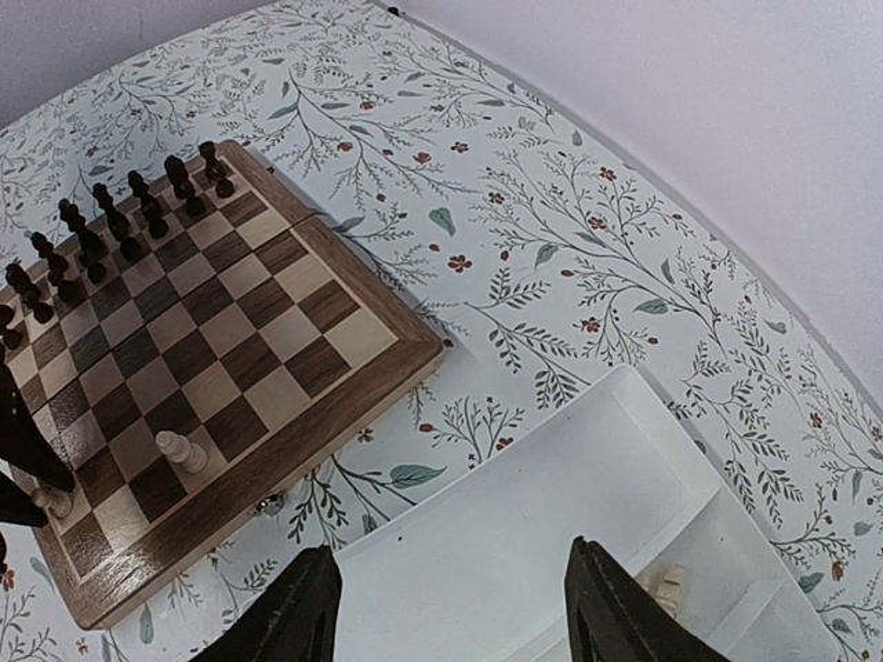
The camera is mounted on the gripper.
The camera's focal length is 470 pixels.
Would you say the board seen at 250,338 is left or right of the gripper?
Left for the board seen at 250,338.
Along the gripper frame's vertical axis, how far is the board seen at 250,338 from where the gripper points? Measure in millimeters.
The gripper should go 37 mm down.
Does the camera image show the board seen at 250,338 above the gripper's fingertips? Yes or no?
Yes.
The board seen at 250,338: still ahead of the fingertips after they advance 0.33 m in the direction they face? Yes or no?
no
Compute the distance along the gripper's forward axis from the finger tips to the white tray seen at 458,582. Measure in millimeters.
Approx. 91 mm.
